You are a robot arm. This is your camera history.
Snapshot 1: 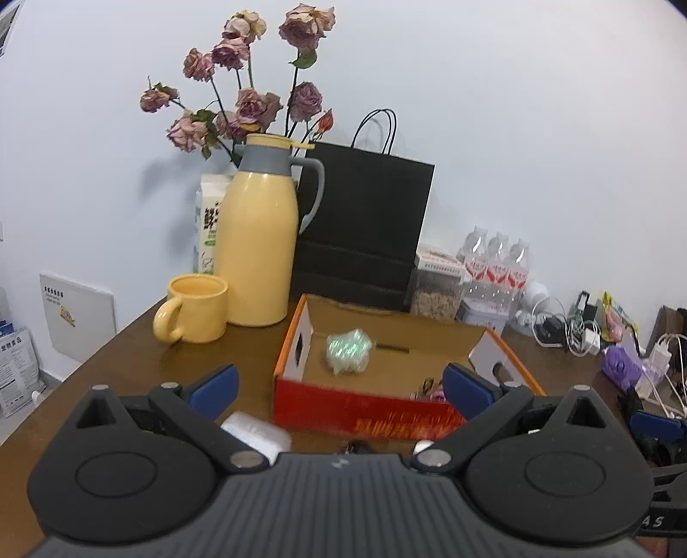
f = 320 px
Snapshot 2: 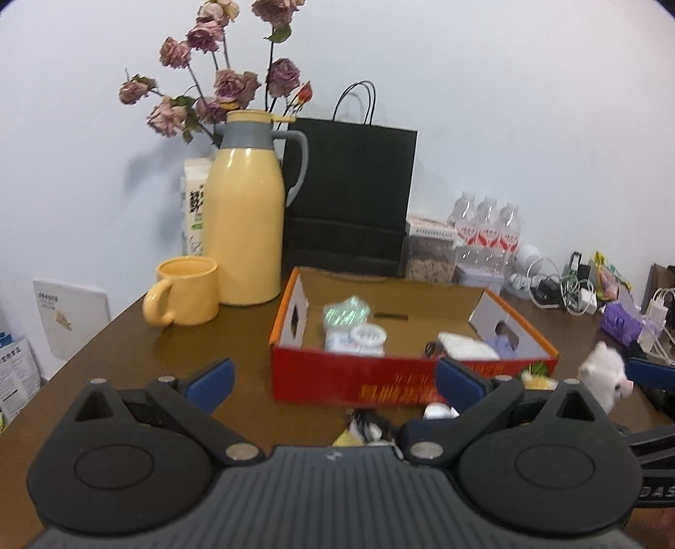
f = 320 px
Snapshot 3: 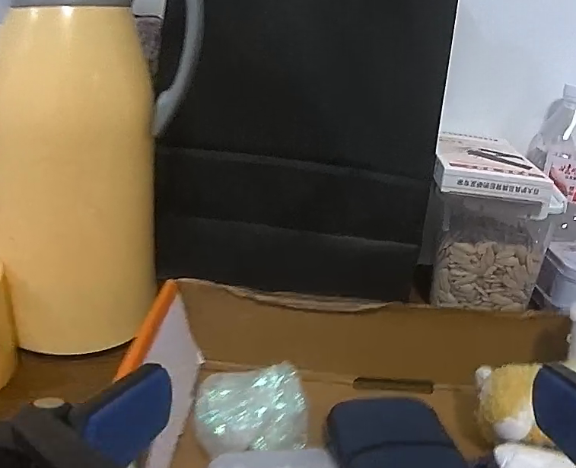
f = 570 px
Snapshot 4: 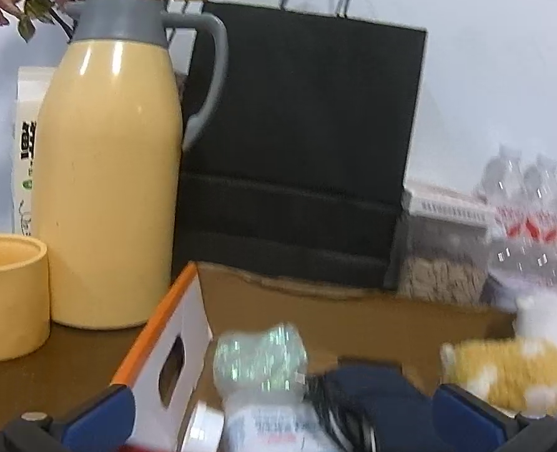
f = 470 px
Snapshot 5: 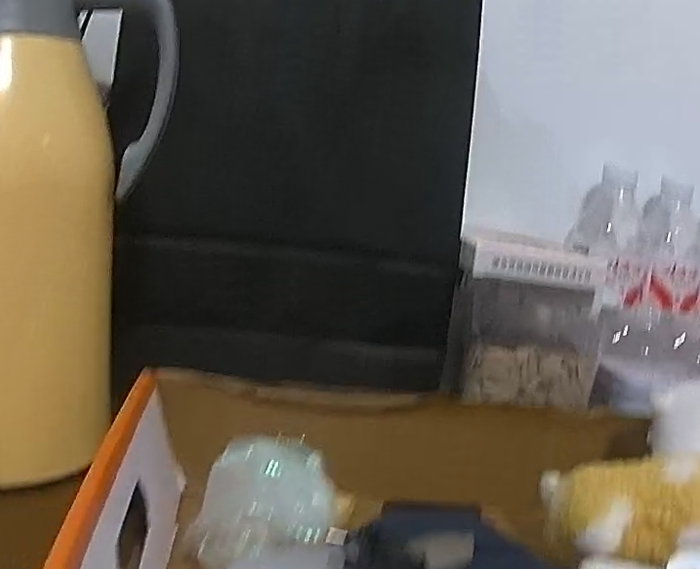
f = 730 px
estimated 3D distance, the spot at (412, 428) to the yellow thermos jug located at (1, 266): 23.5 centimeters
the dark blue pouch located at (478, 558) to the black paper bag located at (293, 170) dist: 31.3 centimeters
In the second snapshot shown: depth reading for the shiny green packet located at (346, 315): 40.2 centimeters
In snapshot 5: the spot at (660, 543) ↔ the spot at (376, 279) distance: 27.4 centimeters
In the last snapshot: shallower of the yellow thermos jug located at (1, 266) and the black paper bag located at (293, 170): the yellow thermos jug
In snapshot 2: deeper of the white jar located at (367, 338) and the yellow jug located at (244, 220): the yellow jug
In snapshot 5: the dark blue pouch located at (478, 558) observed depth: 27.4 centimeters
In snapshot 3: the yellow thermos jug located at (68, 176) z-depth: 36.3 centimeters
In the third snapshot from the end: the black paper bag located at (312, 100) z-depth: 48.1 centimeters
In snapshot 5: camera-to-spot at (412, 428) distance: 38.9 centimeters
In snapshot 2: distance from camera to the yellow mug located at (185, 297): 40.4 centimeters
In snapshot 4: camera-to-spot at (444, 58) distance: 57.5 centimeters
